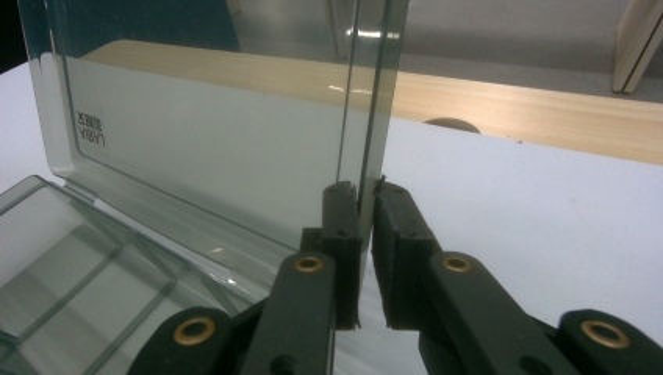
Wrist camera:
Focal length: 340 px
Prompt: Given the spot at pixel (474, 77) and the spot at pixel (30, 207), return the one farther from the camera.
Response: spot at pixel (474, 77)

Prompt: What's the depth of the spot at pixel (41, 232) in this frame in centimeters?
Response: 19.5

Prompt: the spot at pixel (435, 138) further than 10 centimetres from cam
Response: Yes.

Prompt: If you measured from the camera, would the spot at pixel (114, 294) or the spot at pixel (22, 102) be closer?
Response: spot at pixel (114, 294)

